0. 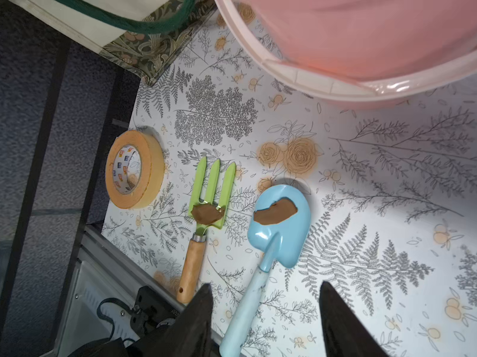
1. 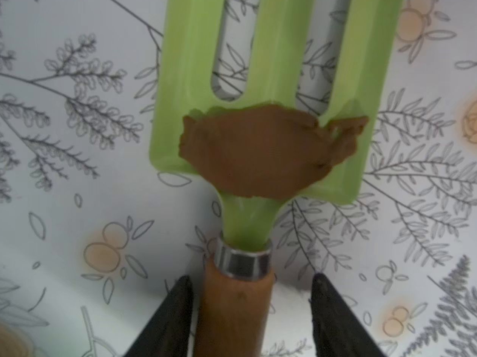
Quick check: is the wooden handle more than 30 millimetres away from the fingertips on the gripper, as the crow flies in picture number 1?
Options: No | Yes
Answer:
No
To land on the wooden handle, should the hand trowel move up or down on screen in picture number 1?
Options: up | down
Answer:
down
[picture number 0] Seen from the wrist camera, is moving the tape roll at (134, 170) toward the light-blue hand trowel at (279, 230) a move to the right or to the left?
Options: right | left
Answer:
right
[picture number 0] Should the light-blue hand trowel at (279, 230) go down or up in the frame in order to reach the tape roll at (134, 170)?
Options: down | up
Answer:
up
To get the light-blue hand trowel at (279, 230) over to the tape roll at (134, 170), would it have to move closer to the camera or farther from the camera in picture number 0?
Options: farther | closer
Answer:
farther
